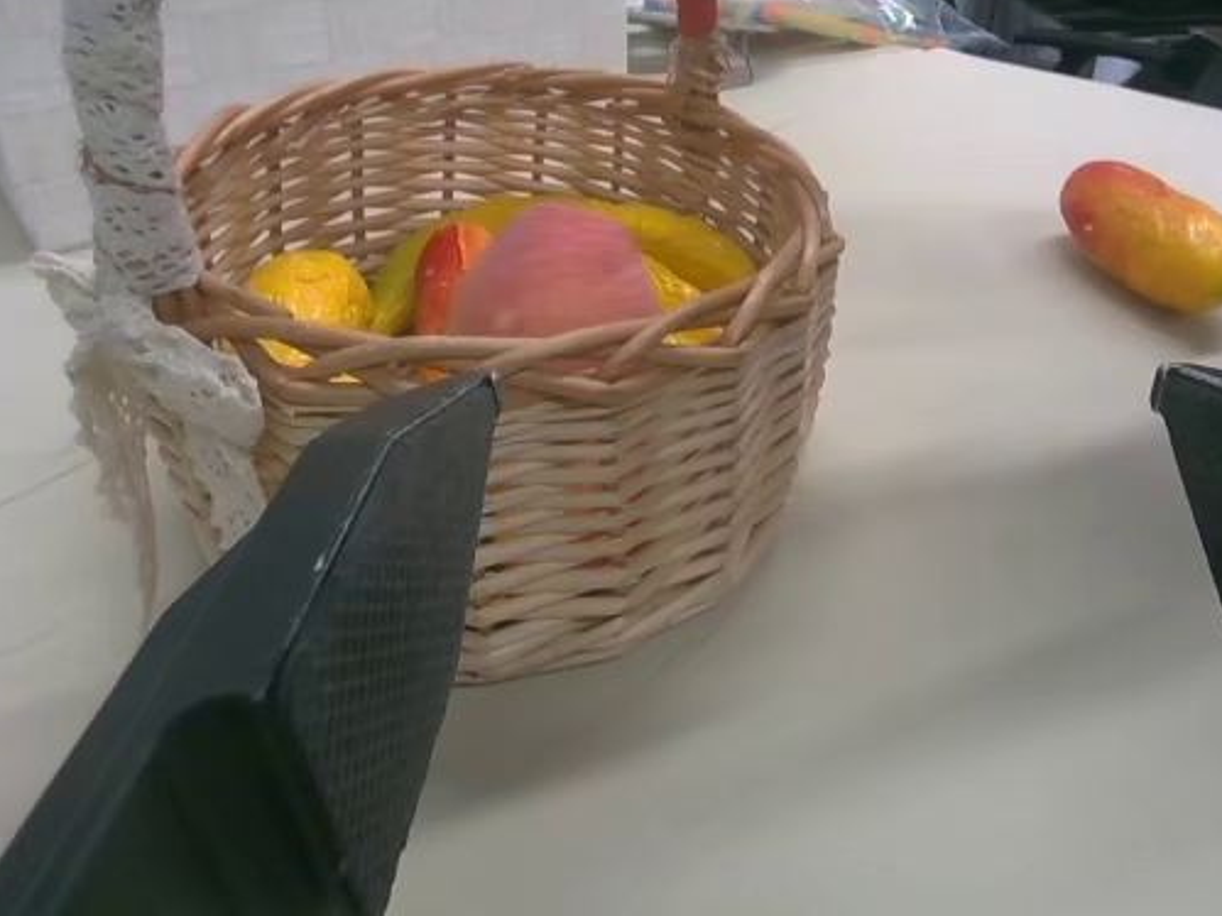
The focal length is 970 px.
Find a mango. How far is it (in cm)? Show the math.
Pixel: (1152, 236)
Endpoints: (1126, 288), (1179, 191)
Size in the image = sqrt((1179 - 1126)**2 + (288 - 191)**2) = 111 px
Physical size ~ 4.9 cm
Distance = focal length * physical size / size in the image = 970 * 4.9 / 111 = 42.8 cm
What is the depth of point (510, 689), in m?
0.25
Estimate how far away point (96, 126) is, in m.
0.17
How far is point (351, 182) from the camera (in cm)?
33.4
